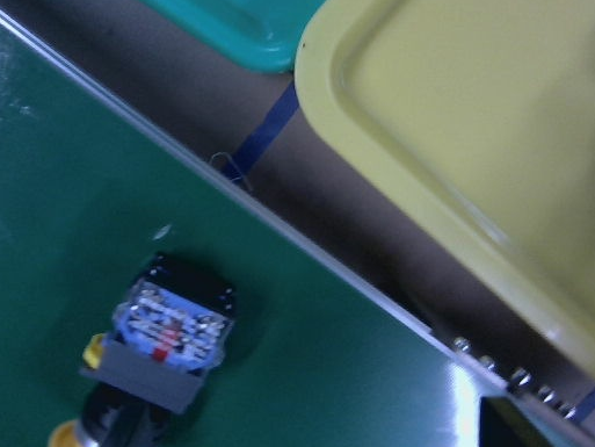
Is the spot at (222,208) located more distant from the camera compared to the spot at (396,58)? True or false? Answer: False
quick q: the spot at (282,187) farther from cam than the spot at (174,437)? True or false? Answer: True
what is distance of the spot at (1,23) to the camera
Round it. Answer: 17 cm
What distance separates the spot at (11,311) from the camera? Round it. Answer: 19 cm
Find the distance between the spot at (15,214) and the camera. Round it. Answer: 18 cm
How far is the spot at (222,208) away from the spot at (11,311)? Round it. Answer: 8 cm
